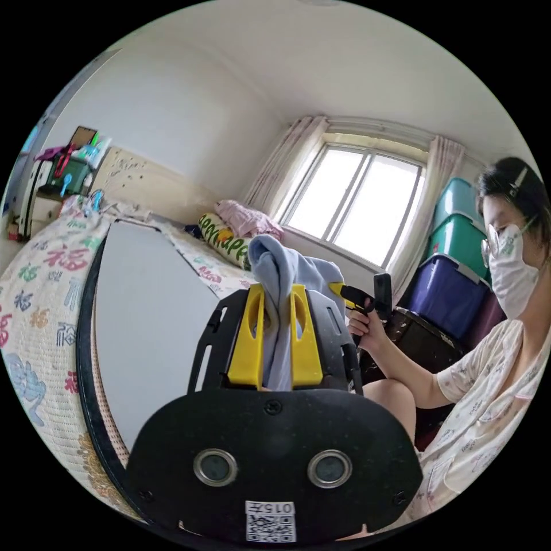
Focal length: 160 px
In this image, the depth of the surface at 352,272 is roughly 1.74 m.
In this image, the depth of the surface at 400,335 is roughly 0.79 m.
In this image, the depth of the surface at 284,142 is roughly 2.29 m.
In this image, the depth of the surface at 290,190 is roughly 2.37 m.
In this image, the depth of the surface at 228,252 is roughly 1.72 m.
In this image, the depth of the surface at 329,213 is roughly 2.23 m.
